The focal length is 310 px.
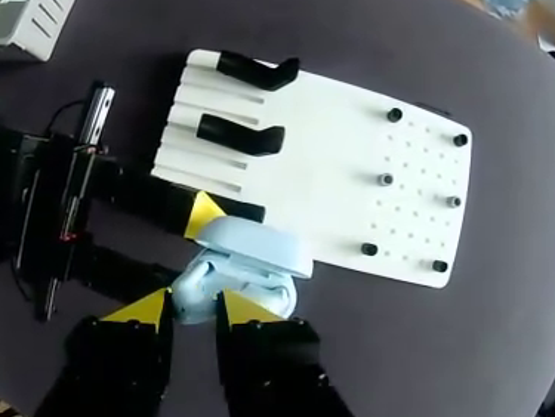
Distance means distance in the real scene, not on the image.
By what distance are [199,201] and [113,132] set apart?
0.619 ft

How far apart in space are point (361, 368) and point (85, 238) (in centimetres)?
26.6

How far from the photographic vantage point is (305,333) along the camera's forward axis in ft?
0.289

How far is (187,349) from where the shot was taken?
259mm

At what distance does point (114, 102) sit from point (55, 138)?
172 mm

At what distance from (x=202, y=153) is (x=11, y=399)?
0.411 m

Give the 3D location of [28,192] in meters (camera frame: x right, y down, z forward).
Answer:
(-0.114, -0.005, 0.112)

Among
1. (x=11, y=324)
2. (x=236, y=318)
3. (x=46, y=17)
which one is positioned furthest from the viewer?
(x=11, y=324)

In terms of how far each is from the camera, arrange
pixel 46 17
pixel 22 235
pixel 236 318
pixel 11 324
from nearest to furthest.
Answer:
1. pixel 236 318
2. pixel 22 235
3. pixel 46 17
4. pixel 11 324

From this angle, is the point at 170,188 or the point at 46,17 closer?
the point at 170,188

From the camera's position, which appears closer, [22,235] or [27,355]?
[22,235]

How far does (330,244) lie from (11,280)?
1.099 feet

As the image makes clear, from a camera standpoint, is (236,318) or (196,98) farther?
(196,98)

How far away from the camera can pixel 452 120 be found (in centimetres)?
28.4

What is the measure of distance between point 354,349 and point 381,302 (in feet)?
0.164

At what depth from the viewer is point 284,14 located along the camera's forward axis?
0.276 meters

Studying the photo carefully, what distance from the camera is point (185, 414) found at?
0.257 m

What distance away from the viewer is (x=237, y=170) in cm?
25.9

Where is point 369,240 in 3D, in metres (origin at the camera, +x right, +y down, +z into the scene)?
(0.081, 0.028, 0.266)

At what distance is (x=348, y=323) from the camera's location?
0.270 metres

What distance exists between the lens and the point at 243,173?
26.0 centimetres

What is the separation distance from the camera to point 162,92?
0.265 metres

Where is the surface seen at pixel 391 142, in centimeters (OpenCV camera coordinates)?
(10.7, -5.7, 27.0)
